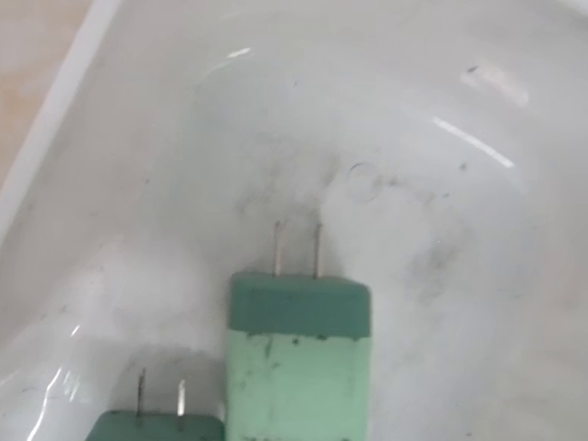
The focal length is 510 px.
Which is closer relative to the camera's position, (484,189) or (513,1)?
(513,1)

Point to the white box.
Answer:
[368,6]

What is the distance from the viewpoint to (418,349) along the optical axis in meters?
0.175

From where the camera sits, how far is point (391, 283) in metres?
0.175

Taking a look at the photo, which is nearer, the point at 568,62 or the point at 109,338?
the point at 568,62

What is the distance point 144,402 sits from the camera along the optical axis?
0.161m

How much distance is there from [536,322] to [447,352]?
32 mm

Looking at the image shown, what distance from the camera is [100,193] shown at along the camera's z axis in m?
0.163

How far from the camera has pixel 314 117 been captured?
172 mm

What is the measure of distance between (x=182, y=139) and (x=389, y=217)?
73 millimetres

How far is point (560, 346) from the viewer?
18.1cm

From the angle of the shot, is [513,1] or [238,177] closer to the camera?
[513,1]

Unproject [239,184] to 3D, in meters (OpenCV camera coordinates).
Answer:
(-0.019, -0.011, 0.168)

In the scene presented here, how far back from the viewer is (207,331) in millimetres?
165

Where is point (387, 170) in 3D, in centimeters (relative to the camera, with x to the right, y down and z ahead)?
(3.0, -1.6, 17.5)

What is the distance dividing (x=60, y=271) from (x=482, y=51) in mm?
141

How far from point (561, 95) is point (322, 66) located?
0.069 meters

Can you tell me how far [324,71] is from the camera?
0.560ft
